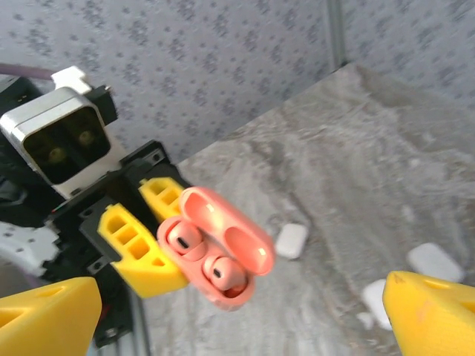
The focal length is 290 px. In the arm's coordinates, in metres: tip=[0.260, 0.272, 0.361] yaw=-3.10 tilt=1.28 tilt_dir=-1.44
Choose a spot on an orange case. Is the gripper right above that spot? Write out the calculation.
Orange case: pixel (233, 236)
Where the gripper would land: below the image
Offset right in the image ≈ -0.012 m
Offset up in the image ≈ 0.042 m
Image right, in the arm's axes = (cos(yaw), sin(yaw)) = (cos(-3.10), sin(-3.10)) = (-0.999, -0.042)
Image up, in the arm's axes = (-sin(yaw), cos(yaw)) = (0.042, -0.999)
Move = offset right × image right + offset up × image up = -0.012 × (-0.999, -0.042) + 0.042 × (0.042, -0.999) = (0.014, -0.041) m
Target = tip + move = (0.260, 0.272) + (0.014, -0.041) = (0.274, 0.231) m
Distance to move = √(0.014² + (-0.041)²) = 0.043 m
Lined up (within 0.02 m)? 0.043 ≥ 0.02, so no
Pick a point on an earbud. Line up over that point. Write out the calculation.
Earbud: pixel (185, 237)
Where the gripper would land: below the image
Offset right in the image ≈ -0.036 m
Offset up in the image ≈ 0.043 m
Image right, in the arm's axes = (cos(yaw), sin(yaw)) = (cos(-3.10), sin(-3.10)) = (-0.999, -0.042)
Image up, in the arm's axes = (-sin(yaw), cos(yaw)) = (0.042, -0.999)
Move = offset right × image right + offset up × image up = -0.036 × (-0.999, -0.042) + 0.043 × (0.042, -0.999) = (0.038, -0.041) m
Target = tip + move = (0.260, 0.272) + (0.038, -0.041) = (0.298, 0.231) m
Distance to move = √(0.038² + (-0.041)²) = 0.056 m
Lined up before the move (within 0.02 m)? 0.056 ≥ 0.02, so no
